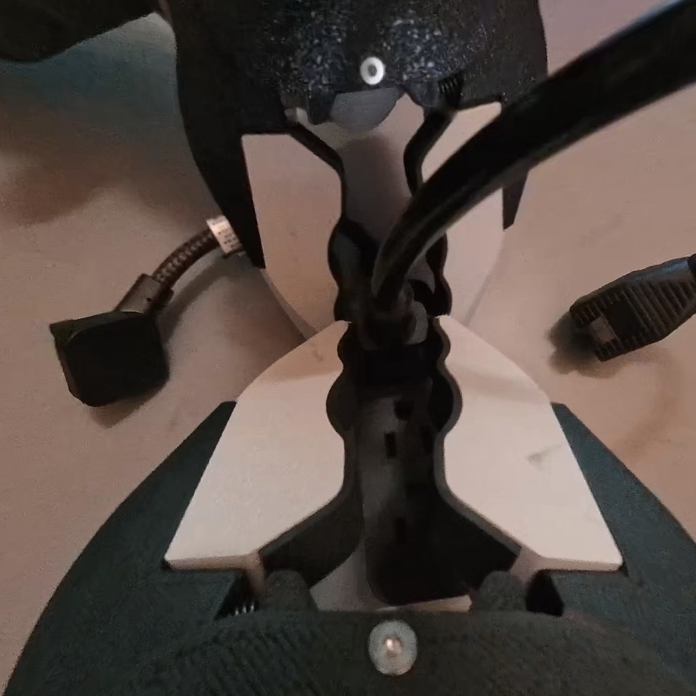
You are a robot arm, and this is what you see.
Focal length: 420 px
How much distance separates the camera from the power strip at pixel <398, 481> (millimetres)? 166
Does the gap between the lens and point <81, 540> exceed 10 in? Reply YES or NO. NO.
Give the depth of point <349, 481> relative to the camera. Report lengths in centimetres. 7.6
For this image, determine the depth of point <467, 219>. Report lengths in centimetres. 13.8
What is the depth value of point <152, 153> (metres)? 0.238
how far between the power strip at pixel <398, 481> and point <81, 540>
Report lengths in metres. 0.130
